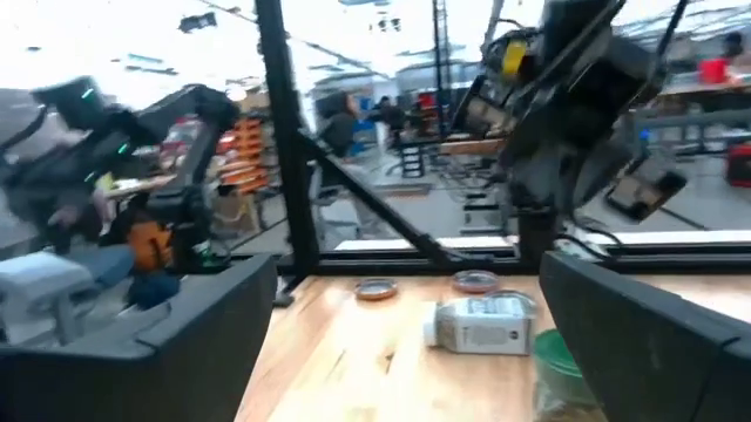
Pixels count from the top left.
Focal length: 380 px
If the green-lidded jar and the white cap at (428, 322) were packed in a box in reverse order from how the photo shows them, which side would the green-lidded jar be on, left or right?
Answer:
left
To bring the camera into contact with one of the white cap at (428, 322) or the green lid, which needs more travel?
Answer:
the white cap
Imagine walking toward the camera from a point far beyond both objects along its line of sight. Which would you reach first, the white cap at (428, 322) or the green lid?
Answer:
the white cap
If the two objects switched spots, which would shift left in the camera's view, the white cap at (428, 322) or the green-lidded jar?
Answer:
the green-lidded jar
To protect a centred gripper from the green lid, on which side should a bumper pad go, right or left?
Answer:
right
